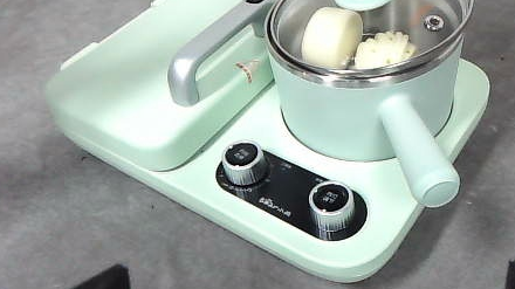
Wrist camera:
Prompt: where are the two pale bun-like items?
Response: they're inside the small green pot, under its clear lid.

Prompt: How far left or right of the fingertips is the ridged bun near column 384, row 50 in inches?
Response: 2.1 to the right

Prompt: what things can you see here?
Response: a mint green cooking appliance with two dials, a closed lid with a grey handle, and a small pot with a glass lid and two pale bun-like items inside.

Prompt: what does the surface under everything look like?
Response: a plain grey surface

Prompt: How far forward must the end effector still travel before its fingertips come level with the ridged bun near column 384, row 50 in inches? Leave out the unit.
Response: 12.4

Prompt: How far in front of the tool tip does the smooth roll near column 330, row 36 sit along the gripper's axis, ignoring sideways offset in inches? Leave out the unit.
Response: 13.3

